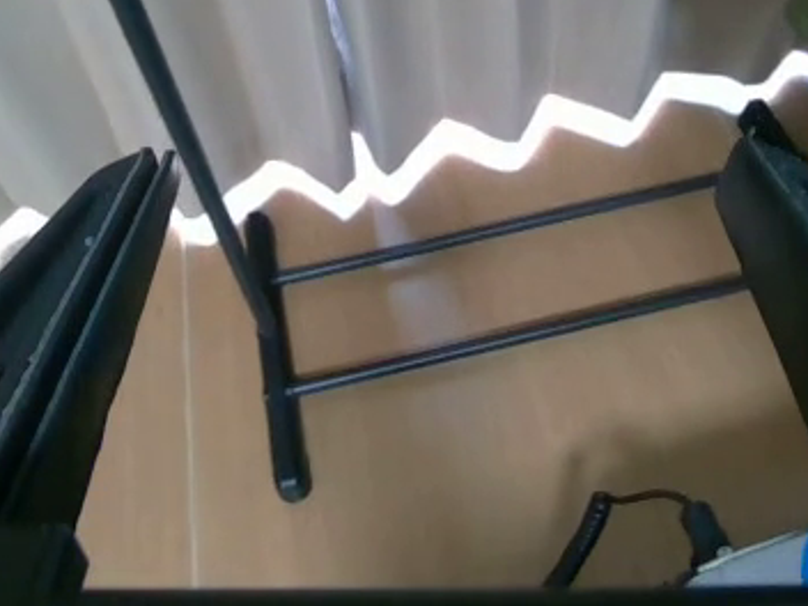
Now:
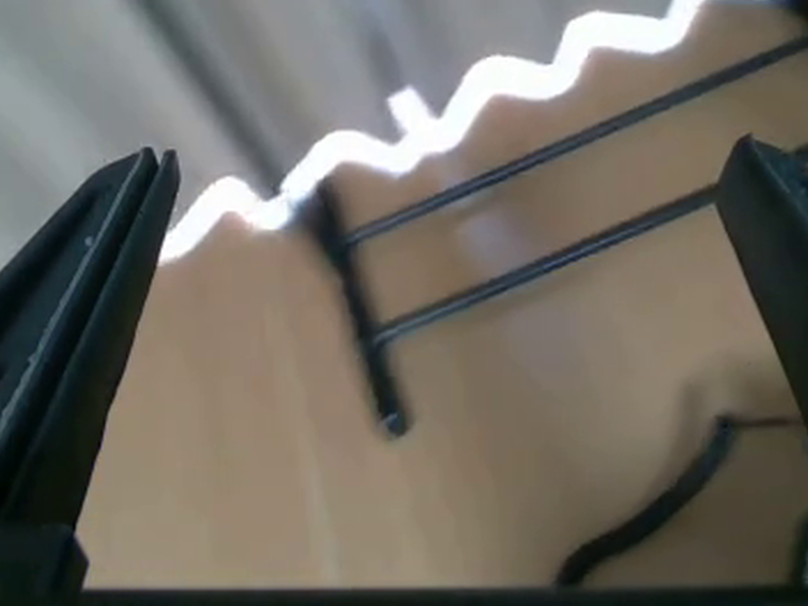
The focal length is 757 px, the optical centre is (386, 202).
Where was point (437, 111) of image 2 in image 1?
[392, 162]
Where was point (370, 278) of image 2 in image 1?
[292, 325]
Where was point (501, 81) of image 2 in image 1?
[462, 145]
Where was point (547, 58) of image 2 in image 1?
[514, 134]
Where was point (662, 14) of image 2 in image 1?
[632, 116]
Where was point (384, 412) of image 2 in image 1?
[287, 471]
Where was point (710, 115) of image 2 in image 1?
[658, 226]
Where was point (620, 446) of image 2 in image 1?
[521, 547]
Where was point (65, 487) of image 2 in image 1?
on the gripper
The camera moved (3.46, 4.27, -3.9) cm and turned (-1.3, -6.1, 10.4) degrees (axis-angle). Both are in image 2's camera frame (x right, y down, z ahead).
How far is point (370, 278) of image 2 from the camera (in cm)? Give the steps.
In image 1: (292, 325)
Lens distortion: small
Without the rotation = (292, 325) rotated by (1.3, 6.1, -10.4) degrees = (395, 314)
Disparity in y = 314 - 278 = 36 px
Pixels from centre = 314 - 202 = 112 px
Depth = (focal length * move down - pixels from centre * move ahead) / disparity = (757 * 4.27 - 112 * (-3.9)) / 36 = (3232.39 - (-436.8)) / 36 = 3669.19 / 36 = 101.9 cm
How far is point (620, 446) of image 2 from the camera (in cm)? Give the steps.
In image 1: (521, 547)
Lens distortion: small
Without the rotation = (521, 547) rotated by (1.3, 6.1, -10.4) degrees = (664, 498)
Disparity in y = 498 - 446 = 52 px
Pixels from centre = 498 - 202 = 296 px
Depth = (focal length * move down - pixels from centre * move ahead) / disparity = (757 * 4.27 - 296 * (-3.9)) / 52 = (3232.39 - (-1154.4)) / 52 = 4386.79 / 52 = 84.4 cm
